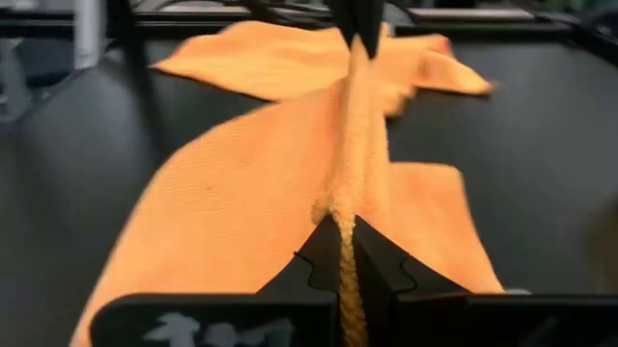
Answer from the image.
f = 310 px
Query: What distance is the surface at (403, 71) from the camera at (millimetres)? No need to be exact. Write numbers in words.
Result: Three hundred sixty-one millimetres
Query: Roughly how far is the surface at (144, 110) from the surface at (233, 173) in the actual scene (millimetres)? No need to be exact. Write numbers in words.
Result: One hundred forty-nine millimetres
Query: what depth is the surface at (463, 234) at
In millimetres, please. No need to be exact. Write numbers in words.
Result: One hundred ninety-eight millimetres
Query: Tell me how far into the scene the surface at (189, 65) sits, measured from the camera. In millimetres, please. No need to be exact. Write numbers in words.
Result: Three hundred seventy-two millimetres
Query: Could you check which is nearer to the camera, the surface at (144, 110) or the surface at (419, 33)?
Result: The surface at (144, 110)
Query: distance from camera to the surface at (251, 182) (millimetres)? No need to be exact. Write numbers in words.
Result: Two hundred sixteen millimetres
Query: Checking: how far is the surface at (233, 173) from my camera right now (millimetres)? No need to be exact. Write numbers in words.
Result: Two hundred twenty-two millimetres
